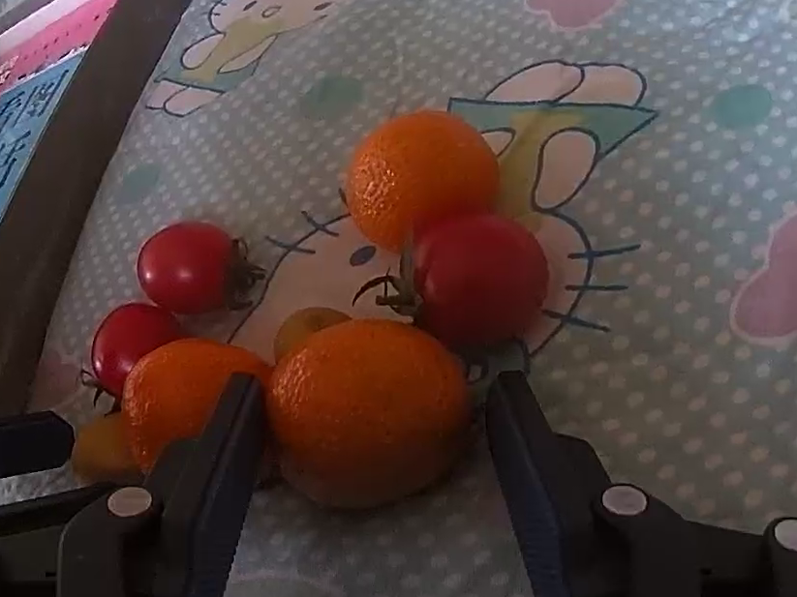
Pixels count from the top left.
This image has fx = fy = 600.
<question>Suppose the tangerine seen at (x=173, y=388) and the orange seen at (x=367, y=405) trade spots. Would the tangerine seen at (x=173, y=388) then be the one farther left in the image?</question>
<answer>no</answer>
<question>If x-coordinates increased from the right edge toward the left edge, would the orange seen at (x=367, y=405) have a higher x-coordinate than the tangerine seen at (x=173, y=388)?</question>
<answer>no</answer>
